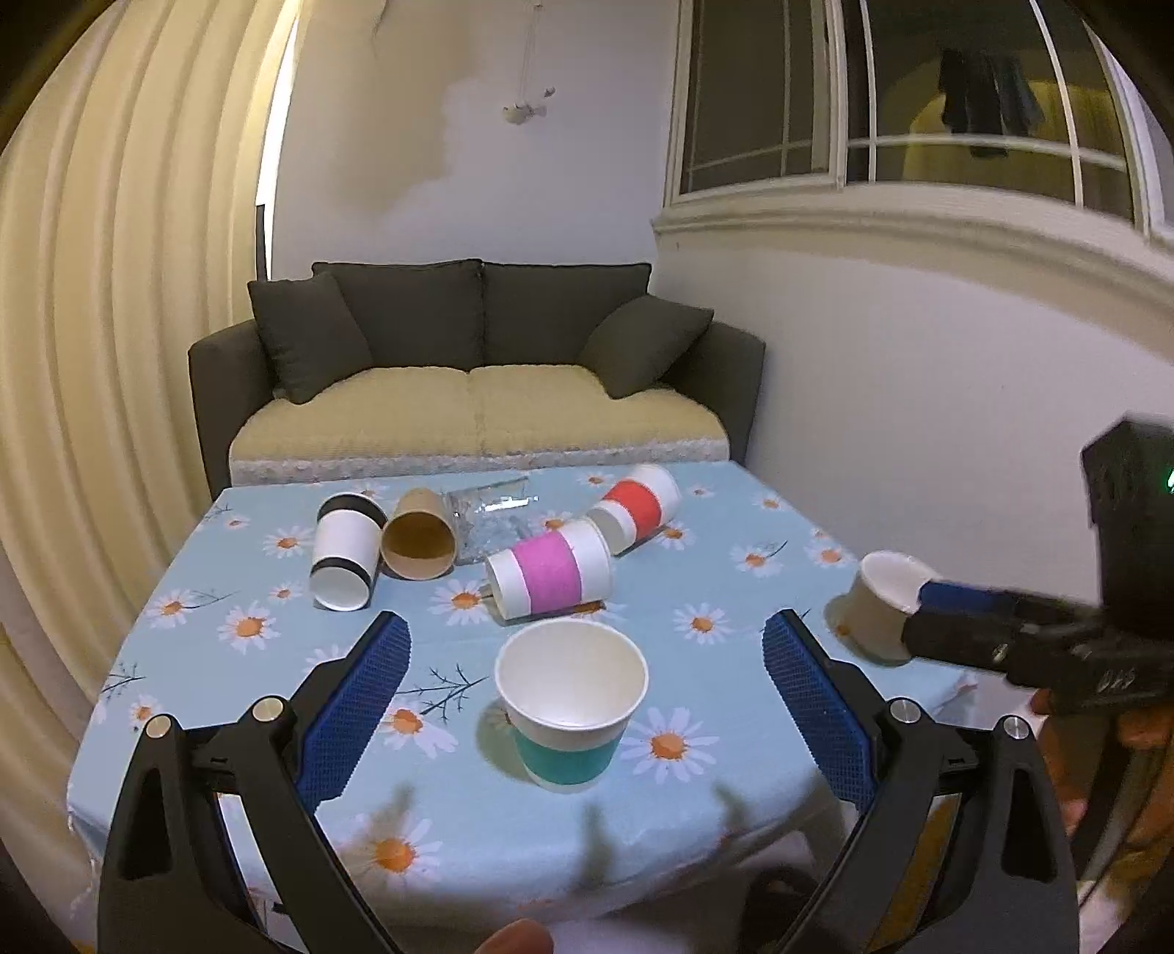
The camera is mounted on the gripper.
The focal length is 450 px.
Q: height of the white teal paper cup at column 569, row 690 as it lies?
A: I'd say 8.9 cm.
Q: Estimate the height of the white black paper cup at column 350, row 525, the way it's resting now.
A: Its top is 6.7 cm up.
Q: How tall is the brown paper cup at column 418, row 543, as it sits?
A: I'd say 6.8 cm.
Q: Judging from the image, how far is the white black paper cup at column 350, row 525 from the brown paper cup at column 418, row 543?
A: I get 7.4 cm.
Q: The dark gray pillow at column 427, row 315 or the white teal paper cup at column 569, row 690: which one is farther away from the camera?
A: It's the dark gray pillow.
